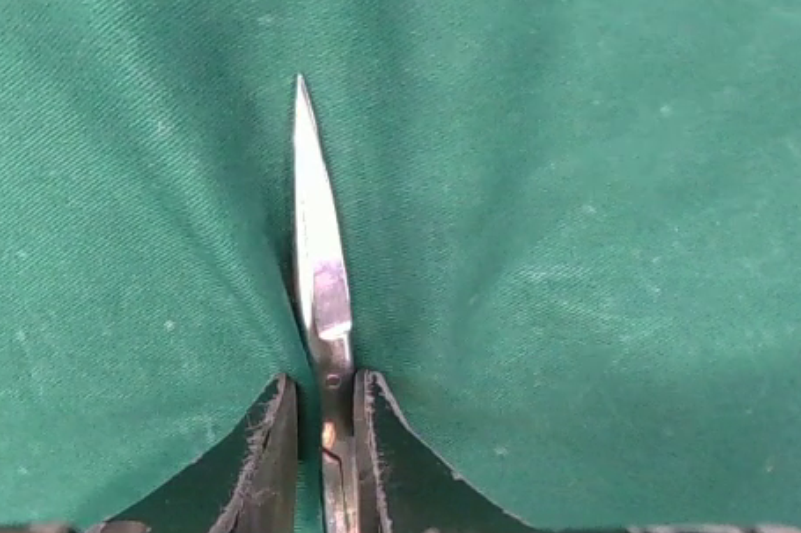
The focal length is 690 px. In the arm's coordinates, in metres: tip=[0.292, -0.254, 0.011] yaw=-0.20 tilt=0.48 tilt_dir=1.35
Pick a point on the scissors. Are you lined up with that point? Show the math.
Scissors: pixel (319, 261)
Spot straight below the gripper: (330, 379)
Error right in the picture ~ -0.002 m
Error up in the picture ~ 0.030 m
Picture right, in the arm's axes = (cos(yaw), sin(yaw)) = (cos(-0.20), sin(-0.20)) = (0.980, -0.199)
Picture up, in the arm's axes = (-sin(yaw), cos(yaw)) = (0.199, 0.980)
Move = error right * picture right + error up * picture up = -0.002 * (0.980, -0.199) + 0.030 * (0.199, 0.980) = (0.004, 0.030) m
Goal = tip + move = (0.292, -0.254) + (0.004, 0.030) = (0.296, -0.224) m
Length of the move = sqrt(0.004**2 + 0.030**2) = 0.030 m
Lined up (within 0.02 m)? 0.030 >= 0.02, so no
